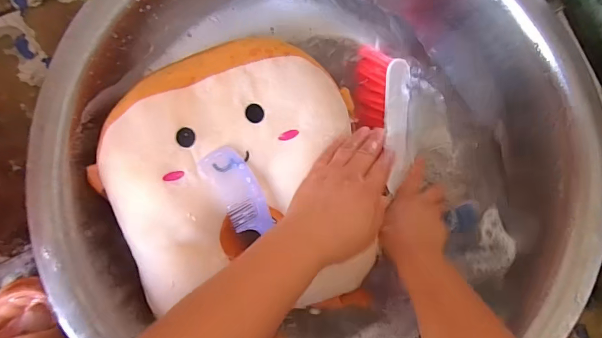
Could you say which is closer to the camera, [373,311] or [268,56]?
[268,56]

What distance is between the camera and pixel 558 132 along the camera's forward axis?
0.41 m

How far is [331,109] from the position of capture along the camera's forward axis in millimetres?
405

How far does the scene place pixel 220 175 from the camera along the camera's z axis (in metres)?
0.39

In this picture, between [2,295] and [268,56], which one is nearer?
[268,56]

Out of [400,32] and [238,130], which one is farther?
[400,32]

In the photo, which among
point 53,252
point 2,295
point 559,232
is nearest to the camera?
point 53,252

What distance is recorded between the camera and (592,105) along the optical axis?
15.41 inches

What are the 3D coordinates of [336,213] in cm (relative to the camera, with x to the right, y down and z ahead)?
(3.0, 3.8, 32.6)

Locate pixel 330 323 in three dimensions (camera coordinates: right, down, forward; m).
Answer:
(0.036, 0.188, 0.472)

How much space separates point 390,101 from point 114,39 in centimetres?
31.5

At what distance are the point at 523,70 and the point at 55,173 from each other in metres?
0.50

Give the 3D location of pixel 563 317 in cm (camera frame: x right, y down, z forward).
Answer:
(25.7, 14.6, 38.0)

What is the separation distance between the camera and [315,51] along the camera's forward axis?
0.50 meters

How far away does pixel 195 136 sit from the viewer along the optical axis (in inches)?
15.12

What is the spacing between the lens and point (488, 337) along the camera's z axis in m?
0.31

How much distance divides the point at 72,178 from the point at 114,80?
11.5cm

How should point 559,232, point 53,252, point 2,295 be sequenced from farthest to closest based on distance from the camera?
point 2,295, point 559,232, point 53,252

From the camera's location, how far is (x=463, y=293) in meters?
0.34

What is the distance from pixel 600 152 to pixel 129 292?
1.667 ft

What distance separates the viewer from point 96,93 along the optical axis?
409 millimetres

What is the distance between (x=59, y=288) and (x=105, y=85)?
0.21 meters

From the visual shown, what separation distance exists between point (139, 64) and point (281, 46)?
0.17 metres
